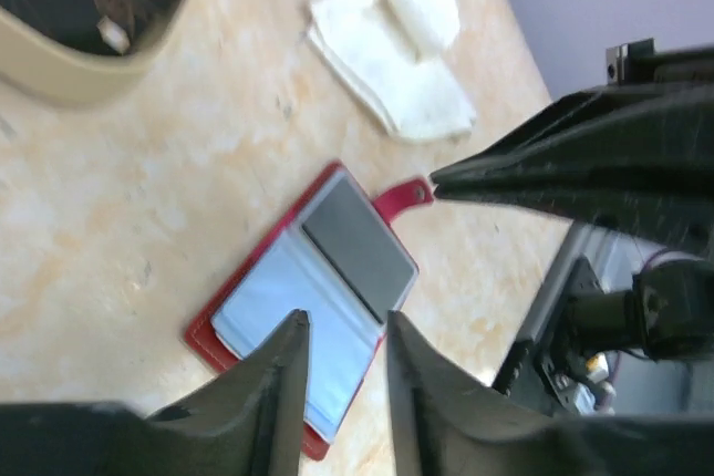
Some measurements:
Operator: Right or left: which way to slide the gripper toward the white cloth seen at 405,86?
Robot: Right.
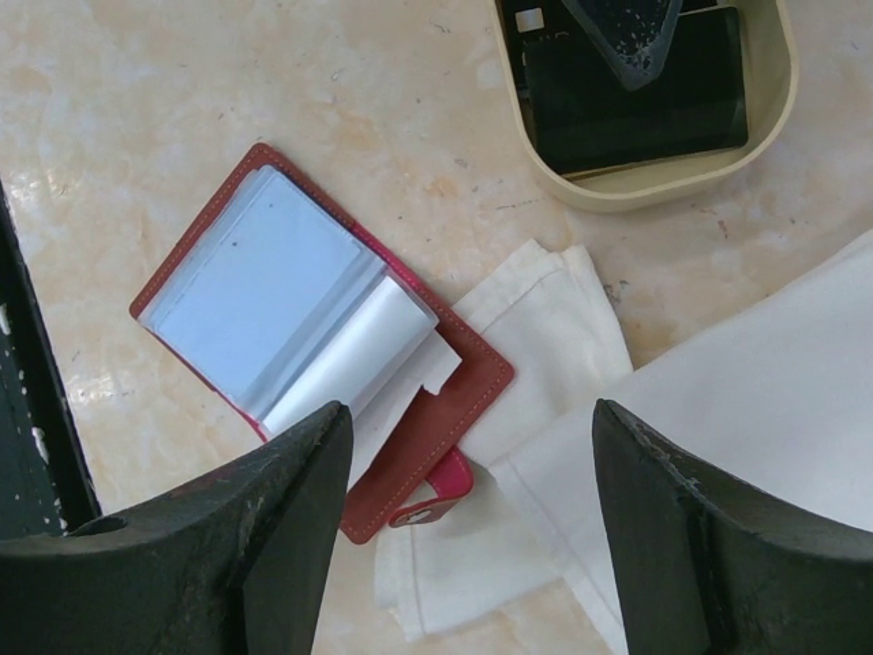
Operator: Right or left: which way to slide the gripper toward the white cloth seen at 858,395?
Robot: Right.
